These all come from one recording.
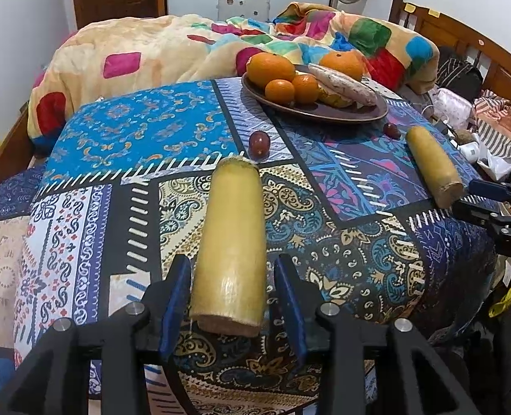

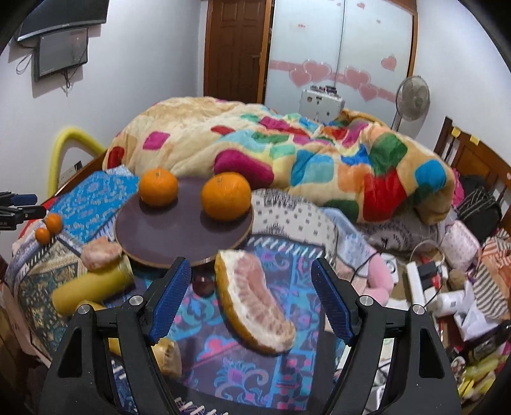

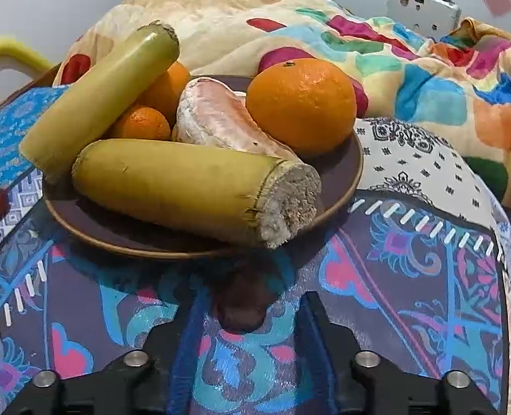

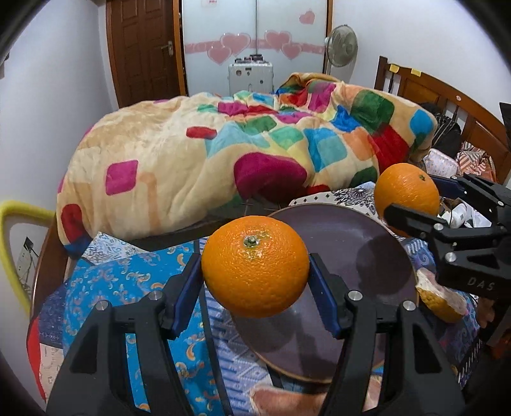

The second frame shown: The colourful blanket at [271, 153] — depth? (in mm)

543 mm

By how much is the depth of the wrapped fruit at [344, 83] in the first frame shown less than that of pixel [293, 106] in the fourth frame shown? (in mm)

574 mm

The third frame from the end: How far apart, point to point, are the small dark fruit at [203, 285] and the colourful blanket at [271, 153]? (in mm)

444 mm

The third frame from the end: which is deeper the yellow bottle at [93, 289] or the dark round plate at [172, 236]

the dark round plate

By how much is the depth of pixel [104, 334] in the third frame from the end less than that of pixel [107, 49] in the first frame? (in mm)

407 mm

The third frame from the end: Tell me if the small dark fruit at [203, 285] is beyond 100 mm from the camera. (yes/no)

yes

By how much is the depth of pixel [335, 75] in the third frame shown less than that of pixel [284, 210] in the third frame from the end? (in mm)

133 mm

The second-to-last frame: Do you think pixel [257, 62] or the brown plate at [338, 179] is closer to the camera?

the brown plate at [338, 179]

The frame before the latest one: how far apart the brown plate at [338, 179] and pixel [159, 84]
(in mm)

123 mm

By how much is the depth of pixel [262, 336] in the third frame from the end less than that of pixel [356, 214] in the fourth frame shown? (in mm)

78 mm

